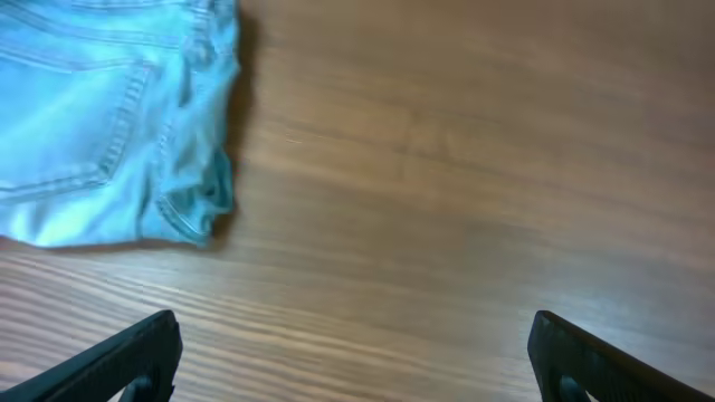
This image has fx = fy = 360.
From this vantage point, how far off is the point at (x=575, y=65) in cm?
44.1 centimeters.
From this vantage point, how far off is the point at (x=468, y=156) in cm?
37.5 centimeters.
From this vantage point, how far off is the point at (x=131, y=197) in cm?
26.6 centimeters.
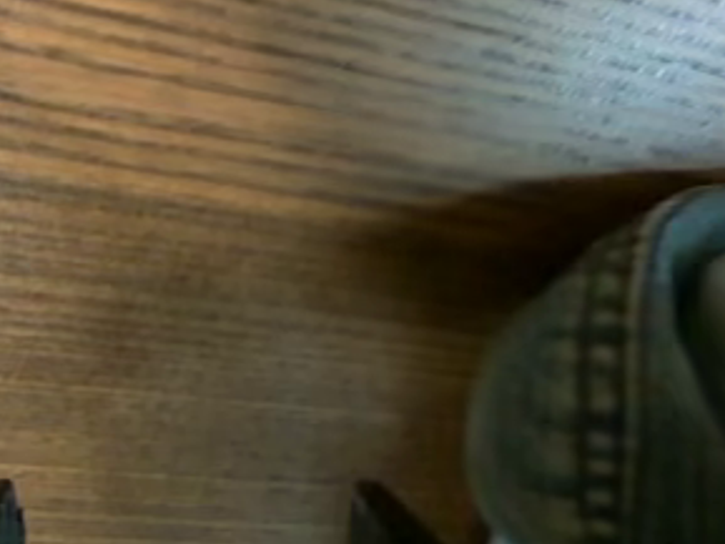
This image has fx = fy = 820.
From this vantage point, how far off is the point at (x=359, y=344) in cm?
12.7 centimeters.
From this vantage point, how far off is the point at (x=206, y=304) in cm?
11.4 centimeters.
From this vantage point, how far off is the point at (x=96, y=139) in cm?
9.7 centimeters.
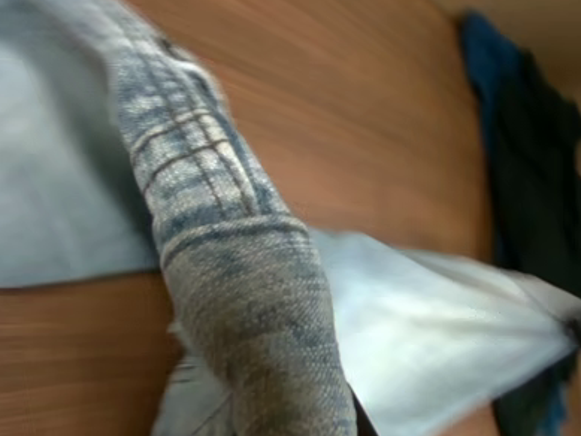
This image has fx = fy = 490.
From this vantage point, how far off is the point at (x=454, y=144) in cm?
63.7 centimeters.
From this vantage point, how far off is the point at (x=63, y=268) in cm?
27.7 centimeters.
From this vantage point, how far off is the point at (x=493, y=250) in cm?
66.4 centimeters.
